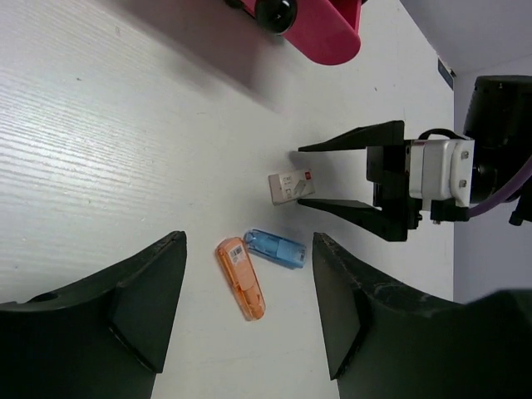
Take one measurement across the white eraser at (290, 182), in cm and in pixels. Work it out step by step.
True size ≈ 2.9 cm
Edge pixels: (289, 172), (294, 199)
Size in pixels = √((294 − 289)² + (199 − 172)²) = 27 px
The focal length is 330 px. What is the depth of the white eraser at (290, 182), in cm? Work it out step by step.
Distance = focal length × true size / size in pixels = 330 × 2.9 / 27 = 35.4 cm
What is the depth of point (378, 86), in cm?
53.3
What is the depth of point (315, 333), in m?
0.39
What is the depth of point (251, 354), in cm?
32.0
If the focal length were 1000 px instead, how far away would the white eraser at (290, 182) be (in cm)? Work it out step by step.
Distance = focal length × true size / size in pixels = 1000 × 2.9 / 27 = 107.4 cm
